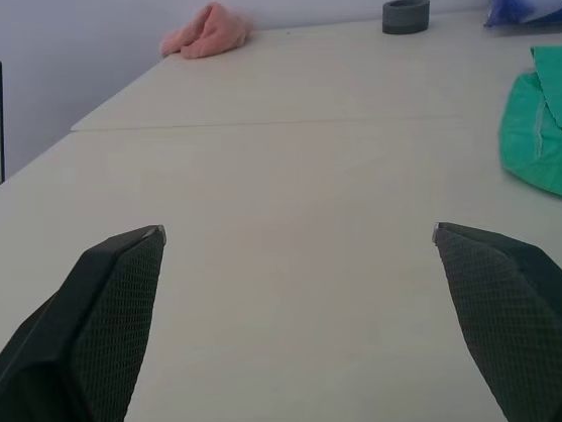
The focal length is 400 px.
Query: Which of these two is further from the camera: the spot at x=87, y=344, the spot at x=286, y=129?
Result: the spot at x=286, y=129
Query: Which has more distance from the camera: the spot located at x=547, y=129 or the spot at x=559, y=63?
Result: the spot at x=559, y=63
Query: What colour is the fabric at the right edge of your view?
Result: The fabric at the right edge is green.
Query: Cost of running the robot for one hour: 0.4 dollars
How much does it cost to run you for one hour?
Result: It costs 0.4 dollars to run me for one hour.
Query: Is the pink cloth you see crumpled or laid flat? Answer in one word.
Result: Crumpled
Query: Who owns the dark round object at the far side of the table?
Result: I can't tell from the photo.
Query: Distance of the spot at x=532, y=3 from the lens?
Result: 0.440 m
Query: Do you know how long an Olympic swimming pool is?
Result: 50 metres
